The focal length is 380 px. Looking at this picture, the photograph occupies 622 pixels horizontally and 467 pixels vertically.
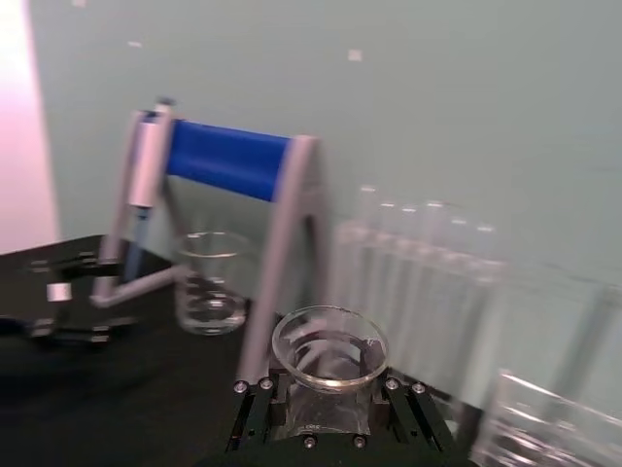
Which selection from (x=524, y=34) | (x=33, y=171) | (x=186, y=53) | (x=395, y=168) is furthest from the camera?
(x=33, y=171)

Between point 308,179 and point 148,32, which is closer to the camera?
point 308,179

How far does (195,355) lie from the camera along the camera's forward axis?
1.529 ft

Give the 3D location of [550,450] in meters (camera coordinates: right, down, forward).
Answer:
(0.234, 0.210, 0.366)

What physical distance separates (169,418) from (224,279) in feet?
0.717

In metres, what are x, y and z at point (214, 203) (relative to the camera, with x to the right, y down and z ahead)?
(-0.152, -0.048, 0.618)

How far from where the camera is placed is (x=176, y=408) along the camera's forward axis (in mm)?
386

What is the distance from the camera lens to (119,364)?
438 mm

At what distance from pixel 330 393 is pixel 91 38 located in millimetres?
822

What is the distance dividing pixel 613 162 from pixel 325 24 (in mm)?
317

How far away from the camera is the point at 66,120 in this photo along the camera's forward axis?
0.838 meters

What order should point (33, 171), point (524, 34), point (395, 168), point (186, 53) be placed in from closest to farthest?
point (524, 34) < point (395, 168) < point (186, 53) < point (33, 171)

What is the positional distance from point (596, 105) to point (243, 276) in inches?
19.23

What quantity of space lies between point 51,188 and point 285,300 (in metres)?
0.763

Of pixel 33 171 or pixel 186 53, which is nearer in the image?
pixel 186 53

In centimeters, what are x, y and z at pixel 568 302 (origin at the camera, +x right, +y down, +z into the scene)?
(24.1, 6.3, 35.2)

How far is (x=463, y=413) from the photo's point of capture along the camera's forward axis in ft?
1.364

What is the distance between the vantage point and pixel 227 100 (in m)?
0.547

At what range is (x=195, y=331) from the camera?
50.7cm

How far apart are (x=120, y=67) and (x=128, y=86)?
3.8 centimetres

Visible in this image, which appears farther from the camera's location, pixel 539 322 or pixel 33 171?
pixel 33 171

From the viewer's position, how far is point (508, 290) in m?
0.381

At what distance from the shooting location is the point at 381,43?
39.9 cm
